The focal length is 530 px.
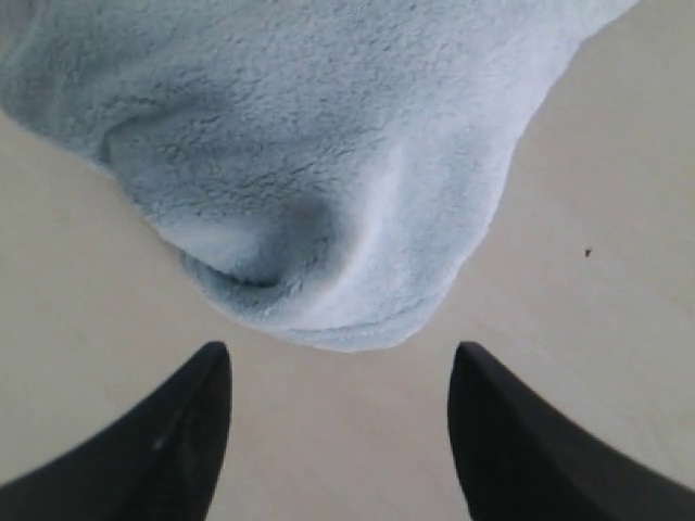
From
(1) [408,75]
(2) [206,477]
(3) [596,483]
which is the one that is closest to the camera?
(3) [596,483]

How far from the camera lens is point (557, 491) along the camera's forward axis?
6.8 cm

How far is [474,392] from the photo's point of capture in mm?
101

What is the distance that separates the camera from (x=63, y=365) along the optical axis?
197 millimetres

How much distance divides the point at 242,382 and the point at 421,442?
0.067 metres

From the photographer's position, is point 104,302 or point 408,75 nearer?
point 408,75

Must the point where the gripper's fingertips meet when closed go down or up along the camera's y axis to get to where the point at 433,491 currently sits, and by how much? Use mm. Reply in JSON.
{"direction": "down", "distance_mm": 56}

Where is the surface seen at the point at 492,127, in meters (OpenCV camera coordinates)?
(0.042, -0.031, 0.153)

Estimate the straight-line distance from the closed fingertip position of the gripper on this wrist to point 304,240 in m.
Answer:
0.043

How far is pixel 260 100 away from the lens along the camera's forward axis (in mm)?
137

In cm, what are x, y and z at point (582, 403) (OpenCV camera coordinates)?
(8.4, 5.9, 19.2)

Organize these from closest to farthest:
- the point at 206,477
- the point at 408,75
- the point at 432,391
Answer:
the point at 206,477 → the point at 408,75 → the point at 432,391

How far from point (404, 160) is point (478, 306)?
0.080 meters

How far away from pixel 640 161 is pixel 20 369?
0.810 feet

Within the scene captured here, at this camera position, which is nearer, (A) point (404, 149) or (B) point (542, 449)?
(B) point (542, 449)

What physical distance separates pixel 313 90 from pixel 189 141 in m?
0.036

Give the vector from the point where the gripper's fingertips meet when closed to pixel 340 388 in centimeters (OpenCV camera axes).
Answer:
(-0.1, 2.3, 7.4)

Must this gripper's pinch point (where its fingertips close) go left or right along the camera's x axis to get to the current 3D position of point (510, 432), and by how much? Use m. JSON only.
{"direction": "right", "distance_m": 0.026}

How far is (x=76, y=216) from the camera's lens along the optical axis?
0.688 feet

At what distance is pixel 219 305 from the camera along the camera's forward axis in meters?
0.179

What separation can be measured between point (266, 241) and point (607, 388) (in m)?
0.133

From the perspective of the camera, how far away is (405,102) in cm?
13.8

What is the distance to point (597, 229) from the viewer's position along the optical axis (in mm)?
205

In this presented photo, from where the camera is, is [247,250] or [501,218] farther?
[501,218]

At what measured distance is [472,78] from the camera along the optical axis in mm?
143

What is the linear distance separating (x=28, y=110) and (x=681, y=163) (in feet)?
0.757

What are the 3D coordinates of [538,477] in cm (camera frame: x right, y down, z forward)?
(2.6, 3.3, 7.4)
